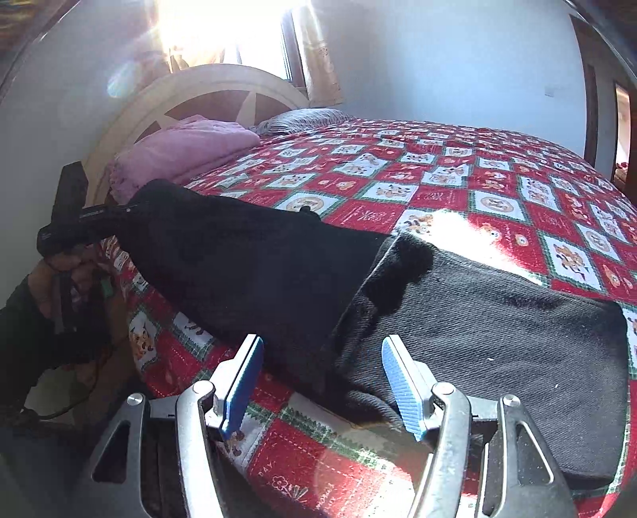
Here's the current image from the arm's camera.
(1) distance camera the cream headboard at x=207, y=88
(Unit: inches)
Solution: approximately 35.9 in
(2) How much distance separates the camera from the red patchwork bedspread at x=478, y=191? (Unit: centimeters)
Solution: approximately 31.3 cm
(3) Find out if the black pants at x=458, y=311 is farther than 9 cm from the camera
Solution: yes
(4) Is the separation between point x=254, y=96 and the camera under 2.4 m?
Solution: yes
